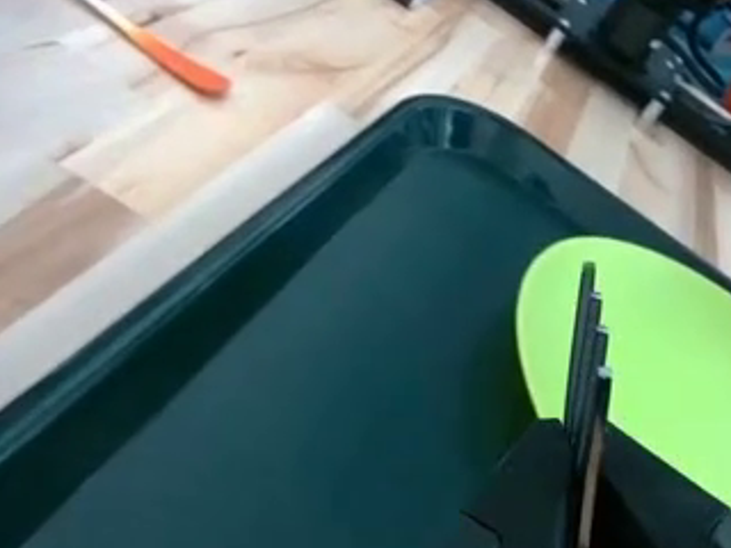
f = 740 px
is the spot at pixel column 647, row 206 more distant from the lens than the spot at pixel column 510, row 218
yes
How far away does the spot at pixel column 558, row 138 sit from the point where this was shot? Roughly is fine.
51 cm
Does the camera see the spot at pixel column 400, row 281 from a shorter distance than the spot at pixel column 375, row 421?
no
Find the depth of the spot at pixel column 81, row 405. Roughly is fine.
20 cm
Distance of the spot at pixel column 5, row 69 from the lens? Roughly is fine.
31 cm
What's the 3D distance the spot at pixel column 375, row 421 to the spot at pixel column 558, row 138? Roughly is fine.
32 cm
